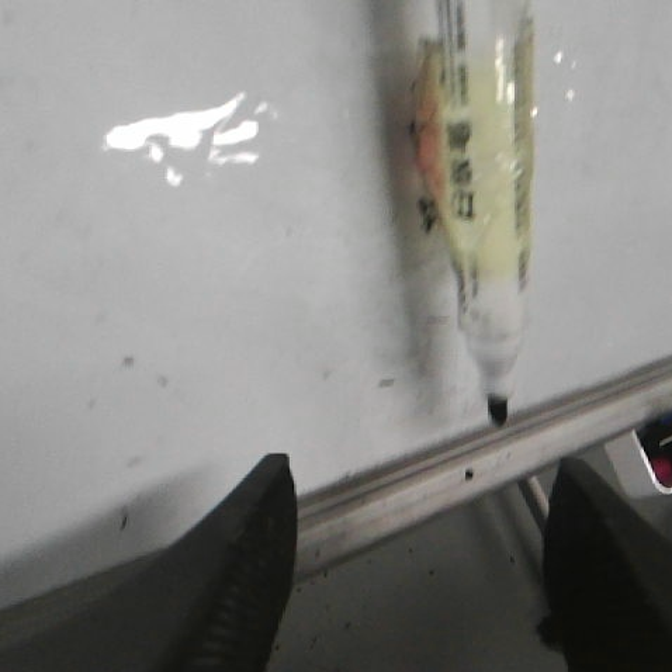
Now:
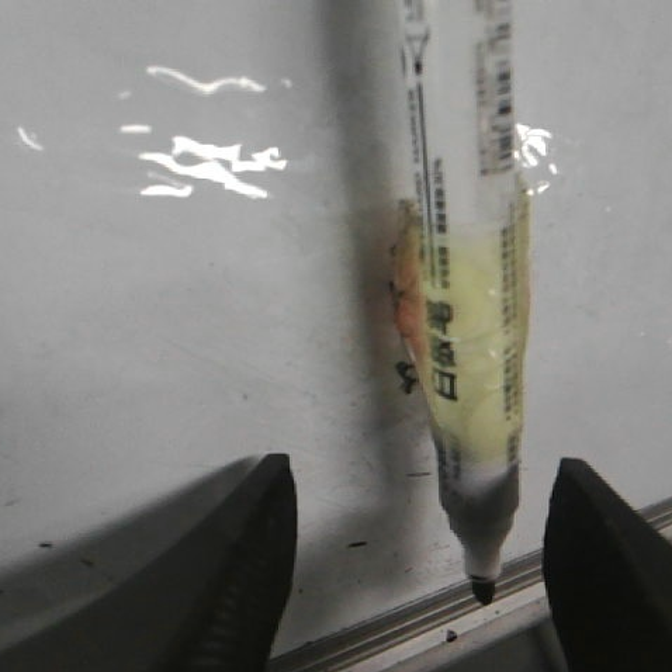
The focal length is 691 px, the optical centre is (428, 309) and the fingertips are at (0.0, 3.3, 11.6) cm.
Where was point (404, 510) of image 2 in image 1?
[426, 353]
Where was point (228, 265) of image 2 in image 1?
[272, 99]
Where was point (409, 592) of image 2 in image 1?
[432, 433]
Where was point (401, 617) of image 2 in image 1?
[426, 457]
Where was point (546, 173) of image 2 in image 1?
[547, 24]
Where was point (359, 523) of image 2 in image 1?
[387, 363]
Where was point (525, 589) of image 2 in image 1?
[532, 436]
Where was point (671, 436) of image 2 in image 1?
[659, 296]
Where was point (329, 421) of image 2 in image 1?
[360, 261]
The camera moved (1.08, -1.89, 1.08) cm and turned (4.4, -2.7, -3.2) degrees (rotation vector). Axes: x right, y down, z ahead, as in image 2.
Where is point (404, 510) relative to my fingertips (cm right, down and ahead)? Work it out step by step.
Same point in image 1: (426, 353)
Lens distortion: small
Corrected for the turn = (426, 353) rotated by (-4.4, 2.7, 3.2) degrees = (455, 407)
Disparity in y = 407 − 510 = -103 px
Pixels from centre = 407 − 309 = 98 px
Depth = (focal length × move down − pixels from centre × move ahead) ÷ disparity = (691 × (-1.89) − 98 × 1.08) ÷ (-103) = (-1305.99 − 105.84) ÷ (-103) = -1411.83 ÷ (-103) = 13.7 cm
Right of the camera = (x − centre x) × depth ÷ focal length = (404 − 428) × 13.7 ÷ 691 = -0.5 cm
Down from the camera = (y − centre y) × depth ÷ focal length = (510 − 309) × 13.7 ÷ 691 = 4.0 cm
From the fingertips = (right, down, depth) − fingertips = (-0.5, 4.0, 13.7) − (0.0, 3.3, 11.6) = (-0.5, 0.7, 2.1) cm
Between the fingers? no
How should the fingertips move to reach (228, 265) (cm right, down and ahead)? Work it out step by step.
Same point in image 1: (272, 99)
Lens distortion: small
Corrected for the turn = (272, 99) rotated by (-4.4, 2.7, 3.2) degrees = (319, 150)
Disparity in y = 150 − 265 = -115 px
Pixels from centre = 150 − 309 = -159 px
Depth = (focal length × move down − pixels from centre × move ahead) ÷ disparity = (691 × (-1.89) − (-159) × 1.08) ÷ (-115) = (-1305.99 − (-171.72)) ÷ (-115) = -1134.27 ÷ (-115) = 9.9 cm
Right of the camera = (x − centre x) × depth ÷ focal length = (228 − 428) × 9.9 ÷ 691 = -2.9 cm
Down from the camera = (y − centre y) × depth ÷ focal length = (265 − 309) × 9.9 ÷ 691 = -0.6 cm
From the fingertips = (right, down, depth) − fingertips = (-2.9, -0.6, 9.9) − (0.0, 3.3, 11.6) = (-2.9, -3.9, -1.7) cm
Between the fingers? no
